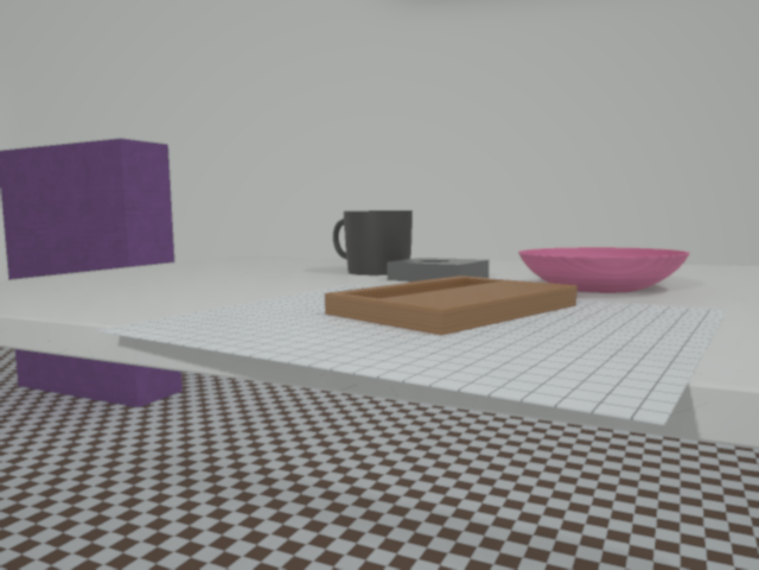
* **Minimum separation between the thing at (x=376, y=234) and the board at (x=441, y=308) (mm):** 209
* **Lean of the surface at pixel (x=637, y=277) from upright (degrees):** 48
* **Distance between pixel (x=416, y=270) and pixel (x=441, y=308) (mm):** 320
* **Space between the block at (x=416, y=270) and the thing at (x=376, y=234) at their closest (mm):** 22
